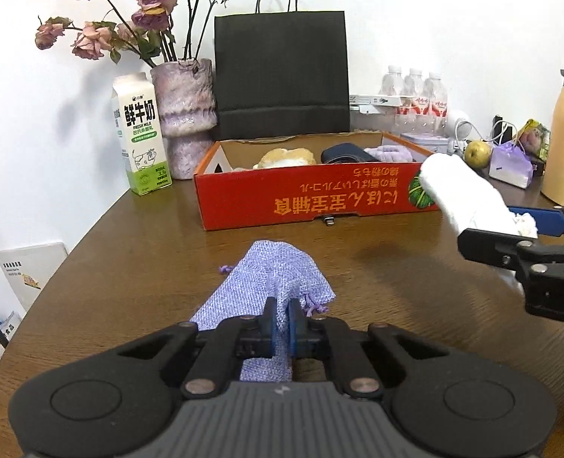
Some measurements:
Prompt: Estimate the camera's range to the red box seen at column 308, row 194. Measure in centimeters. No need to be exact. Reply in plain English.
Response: The range from the camera to the red box seen at column 308, row 194 is 32 cm.

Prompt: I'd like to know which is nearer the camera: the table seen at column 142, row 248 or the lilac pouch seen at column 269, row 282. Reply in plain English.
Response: Measured from the camera, the closer of the table seen at column 142, row 248 and the lilac pouch seen at column 269, row 282 is the lilac pouch.

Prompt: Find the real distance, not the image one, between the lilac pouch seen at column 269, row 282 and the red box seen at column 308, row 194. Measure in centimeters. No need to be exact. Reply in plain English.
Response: The segment joining the lilac pouch seen at column 269, row 282 and the red box seen at column 308, row 194 has a length of 18 cm.

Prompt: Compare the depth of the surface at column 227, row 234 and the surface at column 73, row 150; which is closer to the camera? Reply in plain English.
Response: Comparing the surface at column 227, row 234 with the surface at column 73, row 150, the nearer to the camera is the surface at column 227, row 234.

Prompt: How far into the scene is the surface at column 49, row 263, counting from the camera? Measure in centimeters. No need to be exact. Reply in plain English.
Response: Along the camera's viewing axis, the surface at column 49, row 263 is 69 cm out.

